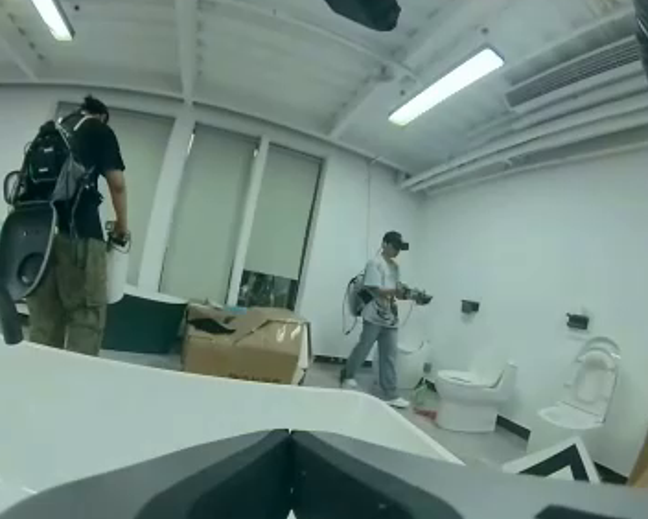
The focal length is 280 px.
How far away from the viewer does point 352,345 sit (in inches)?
148.78

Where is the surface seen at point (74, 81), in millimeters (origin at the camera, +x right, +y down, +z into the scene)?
(-2790, -2219, 2279)

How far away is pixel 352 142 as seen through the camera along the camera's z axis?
143.82 inches

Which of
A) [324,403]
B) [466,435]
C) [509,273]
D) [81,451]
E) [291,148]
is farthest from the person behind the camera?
[291,148]

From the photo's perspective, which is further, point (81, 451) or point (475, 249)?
point (475, 249)

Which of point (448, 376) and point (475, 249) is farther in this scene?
point (475, 249)

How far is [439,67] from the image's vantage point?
2.277 meters

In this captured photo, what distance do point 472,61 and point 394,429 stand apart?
2407mm

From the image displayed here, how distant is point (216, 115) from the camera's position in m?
3.166

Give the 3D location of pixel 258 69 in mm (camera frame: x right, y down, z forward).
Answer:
(-625, -2014, 2635)

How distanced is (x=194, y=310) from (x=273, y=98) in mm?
2591

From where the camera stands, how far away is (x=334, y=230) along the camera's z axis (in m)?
3.744

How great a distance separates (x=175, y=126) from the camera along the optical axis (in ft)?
9.738

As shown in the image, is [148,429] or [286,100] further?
[286,100]

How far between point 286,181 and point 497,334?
307.8cm

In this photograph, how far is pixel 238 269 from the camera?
3.265 meters

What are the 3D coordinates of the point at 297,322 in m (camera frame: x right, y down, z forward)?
(-0.187, 0.452, 1.941)

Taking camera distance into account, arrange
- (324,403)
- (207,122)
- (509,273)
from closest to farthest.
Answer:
(324,403), (509,273), (207,122)

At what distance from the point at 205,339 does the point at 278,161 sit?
104.70 inches

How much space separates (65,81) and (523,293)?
559.2 centimetres

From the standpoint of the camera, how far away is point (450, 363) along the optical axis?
3126 millimetres

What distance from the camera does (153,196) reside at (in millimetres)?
2950

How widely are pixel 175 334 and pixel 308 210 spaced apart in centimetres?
225.6
